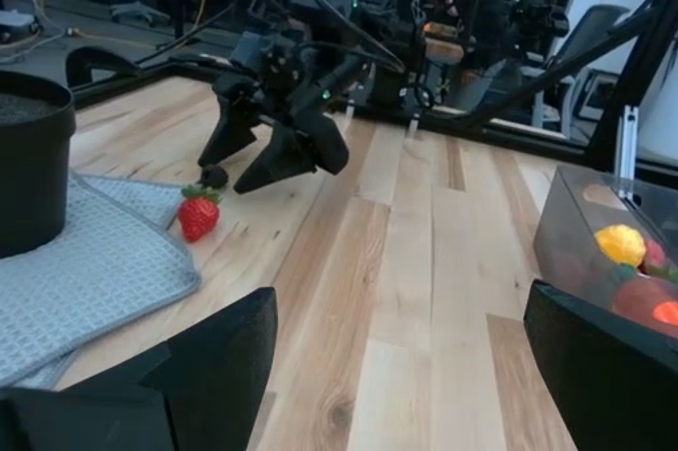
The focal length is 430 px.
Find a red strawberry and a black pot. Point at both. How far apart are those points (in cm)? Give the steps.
Red strawberry: pixel (197, 210), depth ≈ 35.5 cm
Black pot: pixel (0, 164), depth ≈ 25.7 cm
Gap in the image plane ≈ 8.7 cm
Depth gap = 35.5 − 25.7 = 9.8 cm
Total distance = √(gap in the image plane² + depth gap²) = √(8.7² + 9.8²) = 13.1 cm
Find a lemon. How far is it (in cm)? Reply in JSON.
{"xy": [621, 242], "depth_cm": 38.8}
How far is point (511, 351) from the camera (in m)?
0.315
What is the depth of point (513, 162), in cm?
68.6
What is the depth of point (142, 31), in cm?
421.0
